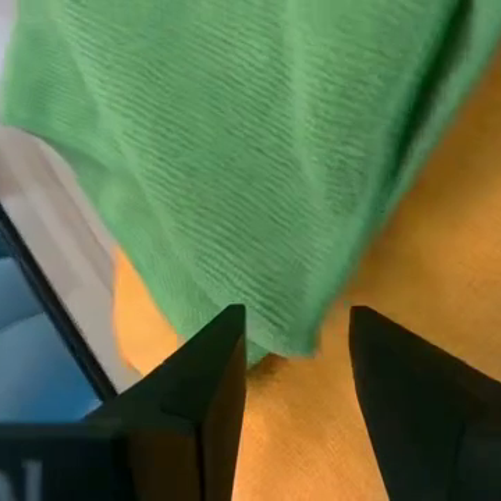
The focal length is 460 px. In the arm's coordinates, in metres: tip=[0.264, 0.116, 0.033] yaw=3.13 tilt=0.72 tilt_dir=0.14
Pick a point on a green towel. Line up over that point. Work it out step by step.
Green towel: pixel (287, 327)
Going straight down, the gripper lands at: (331, 312)
Gap right in the picture ≈ -0.010 m
Gap up in the picture ≈ -0.007 m
Picture right, in the arm's axes = (cos(yaw), sin(yaw)) = (cos(3.13), sin(3.13)) = (-1.000, 0.012)
Picture up, in the arm's axes = (-sin(yaw), cos(yaw)) = (-0.012, -1.000)
Move = gap right × picture right + gap up × picture up = -0.010 × (-1.000, 0.012) + (-0.007) × (-0.012, -1.000) = (0.010, 0.007) m
Target = tip + move = (0.264, 0.116) + (0.010, 0.007) = (0.274, 0.123) m
Length of the move = √(0.010² + 0.007²) = 0.012 m
Lined up before the move (within 0.02 m)? 0.012 < 0.02, so yes
